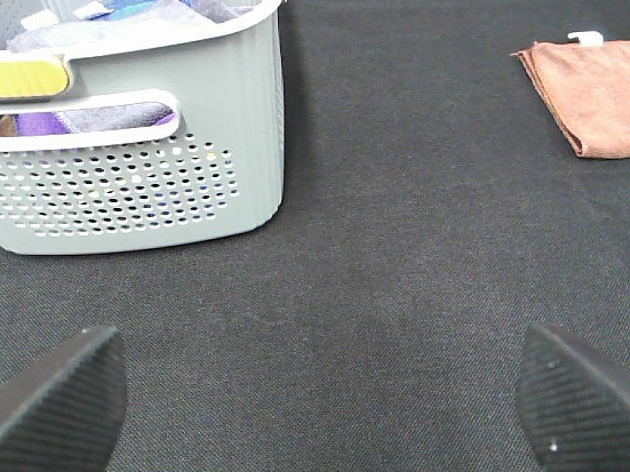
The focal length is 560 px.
The offset in depth of the surface at (x=507, y=194) relative to the surface at (x=244, y=111) is 12.0cm.
The estimated distance from the surface at (x=369, y=69) to the basket at pixel (x=130, y=184) is 29.7cm.
When the surface at (x=448, y=365) and the surface at (x=369, y=69) are compared by distance to the camera, the closer is the surface at (x=448, y=365).
The distance from the surface at (x=244, y=111) to the surface at (x=448, y=365) is 20.5cm.
Seen from the camera, the surface at (x=524, y=224) lies at a depth of 43.3cm.
The distance of the surface at (x=524, y=224) from the surface at (x=507, y=194) is about 3.2cm.
